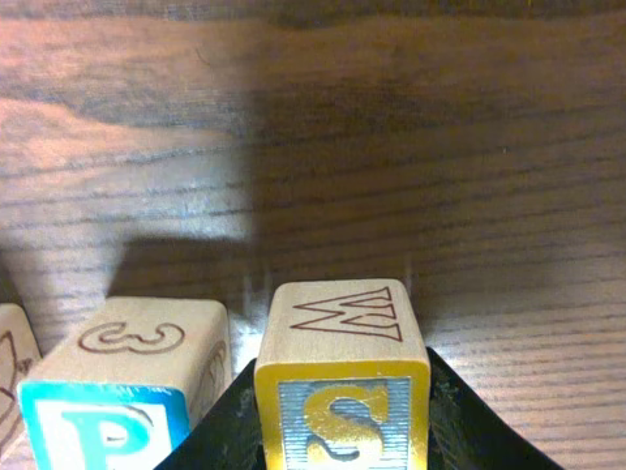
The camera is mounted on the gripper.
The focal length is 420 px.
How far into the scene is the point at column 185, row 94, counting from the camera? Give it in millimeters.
About 86 mm from the camera.

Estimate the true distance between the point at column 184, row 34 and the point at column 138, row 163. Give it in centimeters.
roughly 2.8 cm

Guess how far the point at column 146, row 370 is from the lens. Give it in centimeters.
Looks like 7.9 cm.

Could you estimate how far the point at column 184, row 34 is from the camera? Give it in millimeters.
That's 83 mm.

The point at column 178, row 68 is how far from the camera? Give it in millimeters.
It's 85 mm away.

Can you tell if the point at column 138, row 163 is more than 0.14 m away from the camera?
no

